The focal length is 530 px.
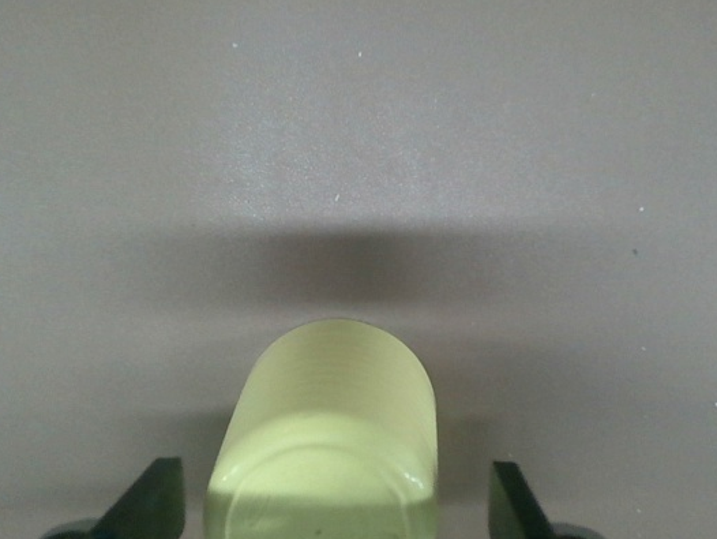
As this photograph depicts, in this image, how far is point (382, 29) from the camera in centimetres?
19.3

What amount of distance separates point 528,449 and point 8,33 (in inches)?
9.82

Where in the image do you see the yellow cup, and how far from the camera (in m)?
[325,467], 0.121 m

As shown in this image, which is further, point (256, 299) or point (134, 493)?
point (256, 299)

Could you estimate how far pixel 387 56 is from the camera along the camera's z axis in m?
0.194

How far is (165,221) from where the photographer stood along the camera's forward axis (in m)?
0.201

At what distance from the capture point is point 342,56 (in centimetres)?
19.4

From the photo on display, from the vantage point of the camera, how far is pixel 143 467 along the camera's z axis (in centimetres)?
20.8

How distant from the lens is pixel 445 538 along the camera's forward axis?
0.678 ft

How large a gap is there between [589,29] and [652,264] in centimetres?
9.0

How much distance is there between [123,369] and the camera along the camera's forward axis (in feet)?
0.674

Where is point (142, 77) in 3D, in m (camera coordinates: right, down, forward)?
(-0.079, -0.070, 0.197)

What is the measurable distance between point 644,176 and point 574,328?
0.062m

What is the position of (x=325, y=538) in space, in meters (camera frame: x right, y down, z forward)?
(-0.008, 0.064, 0.123)

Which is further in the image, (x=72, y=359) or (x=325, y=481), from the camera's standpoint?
(x=72, y=359)

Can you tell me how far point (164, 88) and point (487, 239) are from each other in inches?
5.19

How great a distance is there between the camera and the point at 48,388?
20.7cm

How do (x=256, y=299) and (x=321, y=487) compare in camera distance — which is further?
(x=256, y=299)
